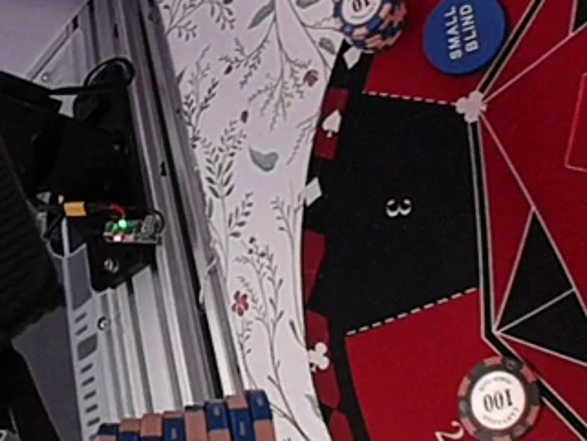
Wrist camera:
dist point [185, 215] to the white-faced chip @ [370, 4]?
19 cm

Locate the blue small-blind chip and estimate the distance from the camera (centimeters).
[465, 30], 31 cm

